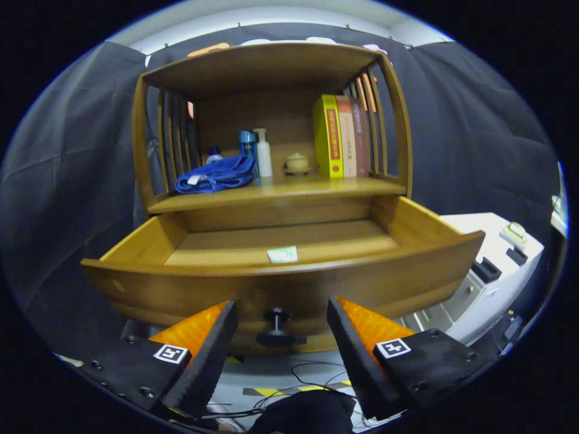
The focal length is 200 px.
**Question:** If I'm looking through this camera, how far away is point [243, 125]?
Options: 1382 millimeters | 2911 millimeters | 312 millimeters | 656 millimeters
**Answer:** 656 millimeters

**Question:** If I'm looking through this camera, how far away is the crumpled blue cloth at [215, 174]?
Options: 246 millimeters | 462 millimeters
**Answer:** 462 millimeters

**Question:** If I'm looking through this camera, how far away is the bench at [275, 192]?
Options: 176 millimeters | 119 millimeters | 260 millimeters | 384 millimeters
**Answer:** 384 millimeters

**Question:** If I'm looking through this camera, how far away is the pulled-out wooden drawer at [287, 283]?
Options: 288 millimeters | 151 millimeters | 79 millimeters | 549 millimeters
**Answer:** 151 millimeters

